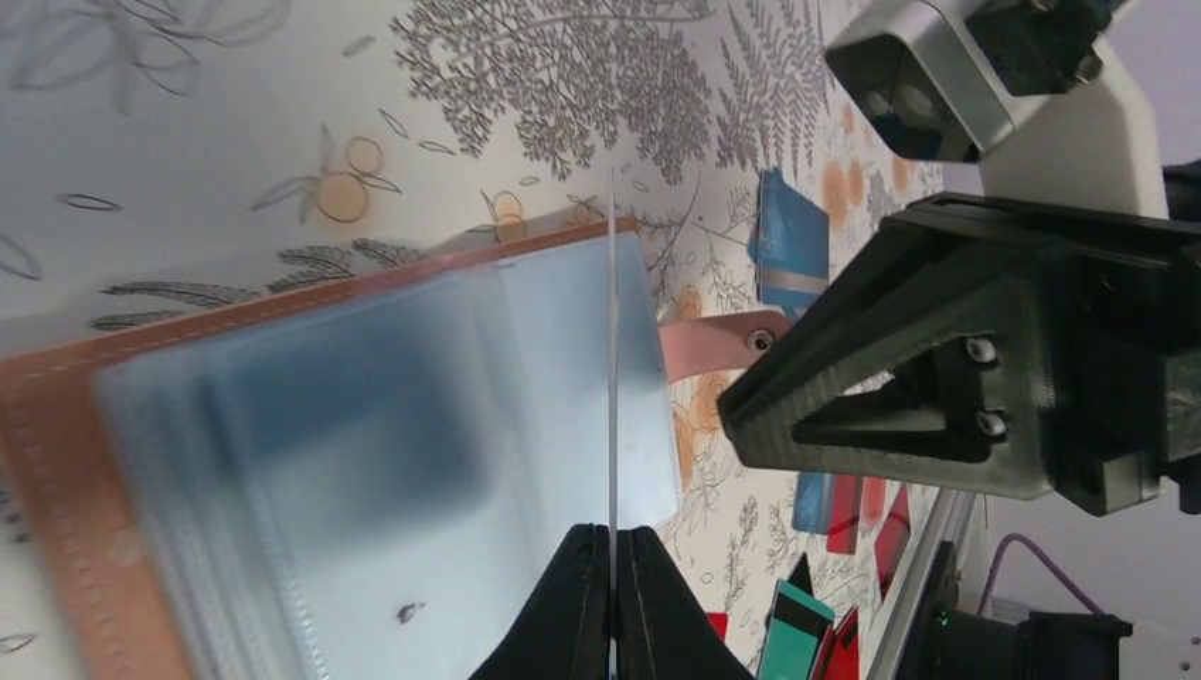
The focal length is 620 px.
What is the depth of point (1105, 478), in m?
0.141
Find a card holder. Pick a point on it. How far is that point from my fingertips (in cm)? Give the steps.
Where the fingertips would meet: at (614, 560), depth ≈ 9.5 cm
Card holder: at (181, 615), depth ≈ 10.3 cm
Ahead = object depth − fingertip depth = 10.3 − 9.5 = 0.8 cm
Right of the fingertips ≈ -7.4 cm
Down from the fingertips ≈ 1.3 cm
Total distance = √(ahead² + right² + down²) = √(0.8² + (-7.4)² + 1.3²) = 7.6 cm
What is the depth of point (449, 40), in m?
0.150
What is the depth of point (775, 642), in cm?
29.5
